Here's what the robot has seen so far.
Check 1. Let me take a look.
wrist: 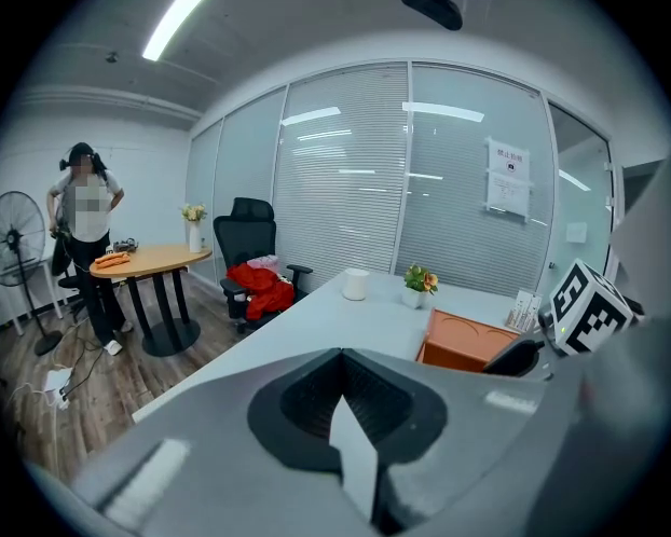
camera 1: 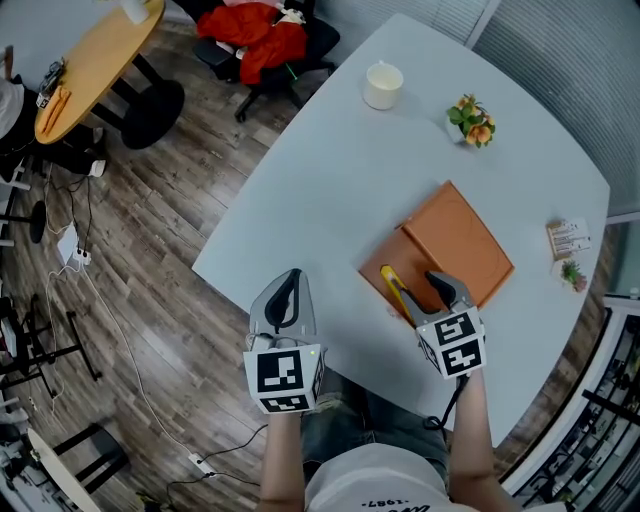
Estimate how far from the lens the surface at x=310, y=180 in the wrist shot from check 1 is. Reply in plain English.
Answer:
Somewhere near 113.8 cm.
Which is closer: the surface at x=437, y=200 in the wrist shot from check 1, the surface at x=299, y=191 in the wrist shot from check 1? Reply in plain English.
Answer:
The surface at x=437, y=200 in the wrist shot from check 1, it seems.
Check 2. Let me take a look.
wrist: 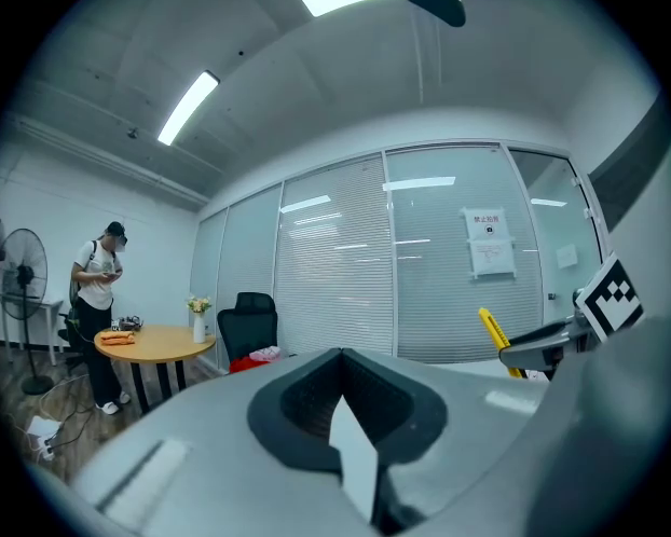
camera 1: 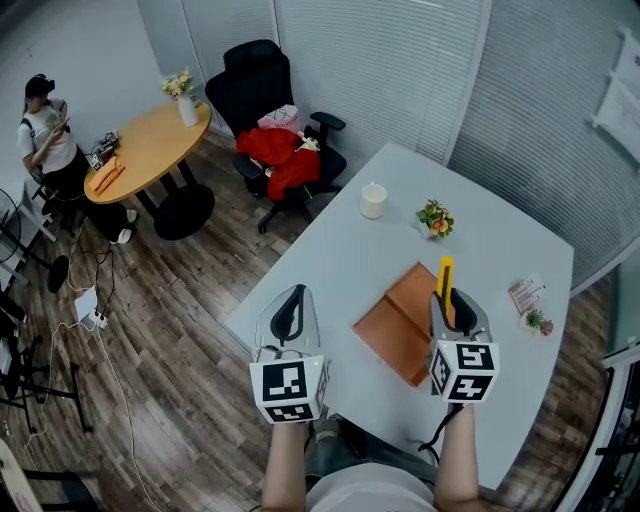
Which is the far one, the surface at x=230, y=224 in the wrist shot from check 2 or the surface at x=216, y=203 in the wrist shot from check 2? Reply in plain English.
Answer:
Farther: the surface at x=216, y=203 in the wrist shot from check 2
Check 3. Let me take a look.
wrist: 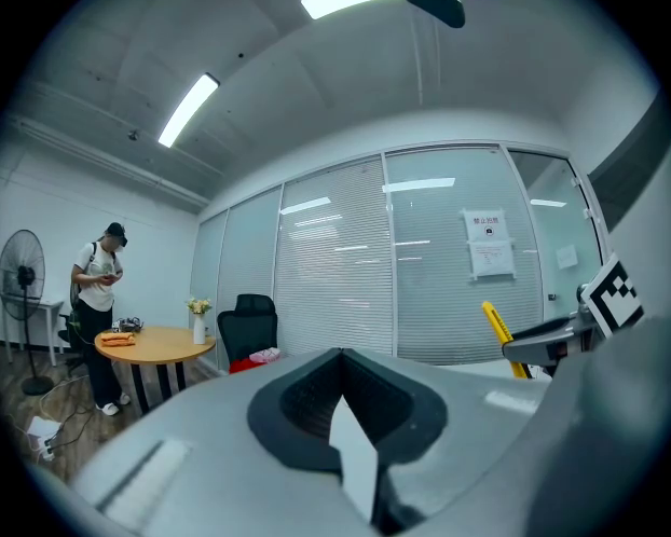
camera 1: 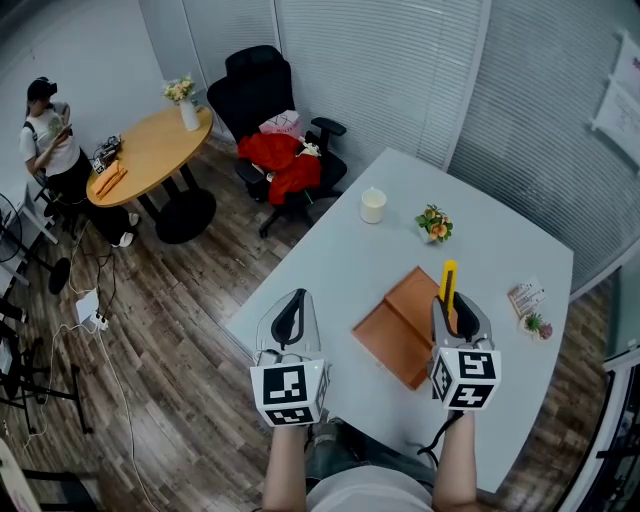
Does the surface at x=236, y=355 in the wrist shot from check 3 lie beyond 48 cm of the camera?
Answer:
Yes
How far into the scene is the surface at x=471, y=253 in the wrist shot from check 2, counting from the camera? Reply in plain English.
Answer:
Looks like 86.6 cm.
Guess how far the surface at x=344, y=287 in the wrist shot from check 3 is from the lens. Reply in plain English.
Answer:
About 118.5 cm.
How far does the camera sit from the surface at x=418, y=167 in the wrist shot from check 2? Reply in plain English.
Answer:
Its depth is about 108.4 cm.
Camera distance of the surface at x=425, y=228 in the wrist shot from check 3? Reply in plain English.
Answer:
It's roughly 102.1 cm from the lens.
